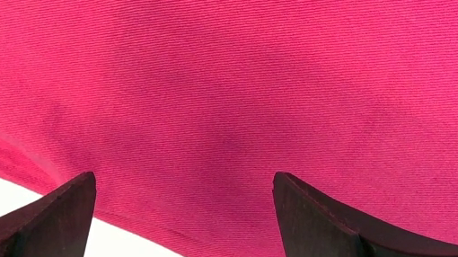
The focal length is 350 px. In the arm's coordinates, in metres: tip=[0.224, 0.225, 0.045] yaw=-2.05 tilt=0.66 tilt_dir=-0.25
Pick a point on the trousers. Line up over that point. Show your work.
Trousers: pixel (191, 44)
Spot straight below the gripper: (195, 157)
Offset right in the image ≈ 0.000 m
Offset up in the image ≈ 0.057 m
Image right, in the arm's axes = (cos(yaw), sin(yaw)) = (cos(-2.05), sin(-2.05)) = (-0.461, -0.887)
Image up, in the arm's axes = (-sin(yaw), cos(yaw)) = (0.887, -0.461)
Move = offset right · image right + offset up · image up = 0.000 · (-0.461, -0.887) + 0.057 · (0.887, -0.461) = (0.051, -0.026) m
Goal = tip + move = (0.224, 0.225) + (0.051, -0.026) = (0.275, 0.199) m
Distance to move = √(0.051² + (-0.026)²) = 0.057 m
Lined up already (within 0.02 m)? 0.057 ≥ 0.02, so no
